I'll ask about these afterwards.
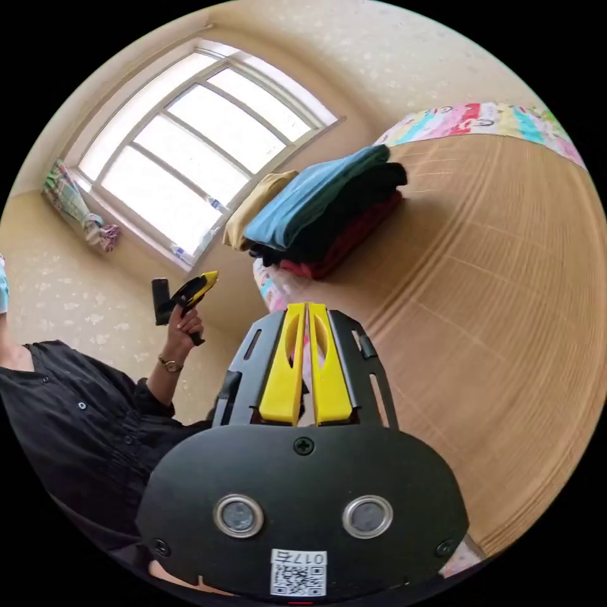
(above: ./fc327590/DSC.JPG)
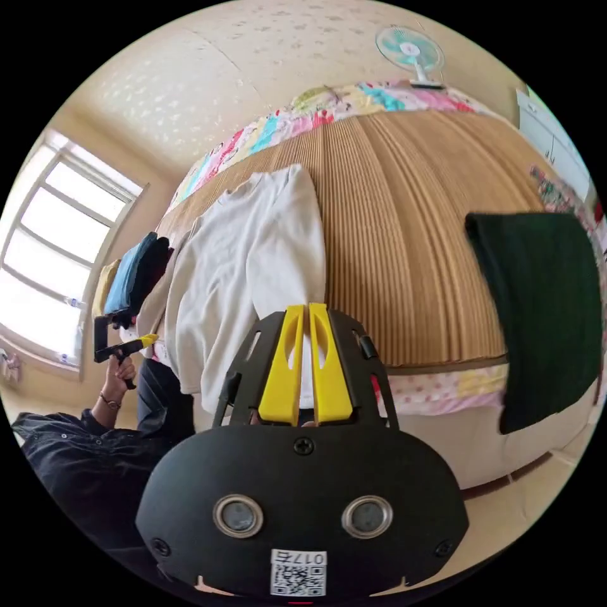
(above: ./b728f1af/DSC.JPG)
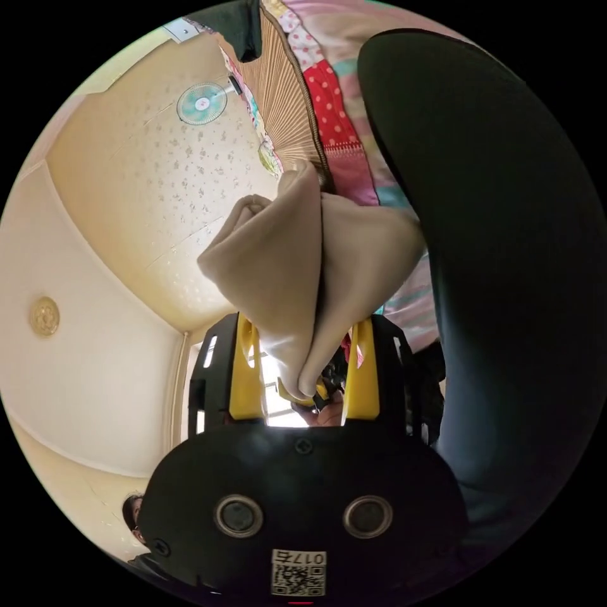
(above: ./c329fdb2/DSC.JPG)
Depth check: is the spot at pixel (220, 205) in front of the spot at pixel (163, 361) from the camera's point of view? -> yep
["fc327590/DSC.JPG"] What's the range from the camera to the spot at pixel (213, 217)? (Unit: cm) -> 128.3 cm
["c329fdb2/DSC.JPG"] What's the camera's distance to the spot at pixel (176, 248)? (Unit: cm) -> 171.8 cm
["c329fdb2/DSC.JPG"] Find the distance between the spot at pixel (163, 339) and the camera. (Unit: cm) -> 240.8 cm
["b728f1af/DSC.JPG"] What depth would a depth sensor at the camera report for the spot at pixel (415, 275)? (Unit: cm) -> 23.0 cm
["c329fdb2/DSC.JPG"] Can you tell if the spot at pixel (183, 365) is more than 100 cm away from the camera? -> yep
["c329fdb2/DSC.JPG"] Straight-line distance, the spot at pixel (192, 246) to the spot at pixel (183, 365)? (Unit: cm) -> 197.7 cm
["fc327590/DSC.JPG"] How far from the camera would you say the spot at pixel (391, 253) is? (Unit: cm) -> 30.0 cm
